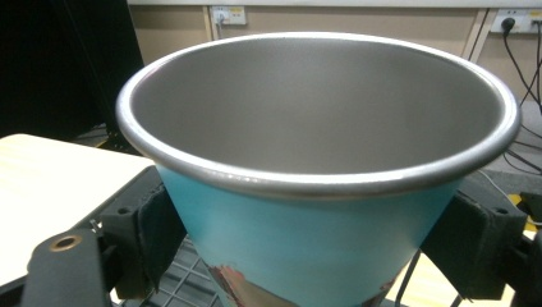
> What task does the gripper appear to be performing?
The gripper appears to be grasping or holding a cup.
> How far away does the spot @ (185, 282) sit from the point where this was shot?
0.22 m
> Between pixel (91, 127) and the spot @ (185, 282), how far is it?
1.44 m
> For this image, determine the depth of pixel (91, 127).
1.38 m
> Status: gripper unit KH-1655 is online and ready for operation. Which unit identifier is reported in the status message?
KH-1655
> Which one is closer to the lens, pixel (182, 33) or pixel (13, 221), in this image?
pixel (13, 221)
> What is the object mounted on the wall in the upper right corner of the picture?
It is an electrical outlet with a black plug inserted.
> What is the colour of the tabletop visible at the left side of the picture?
Pale cream or light beige
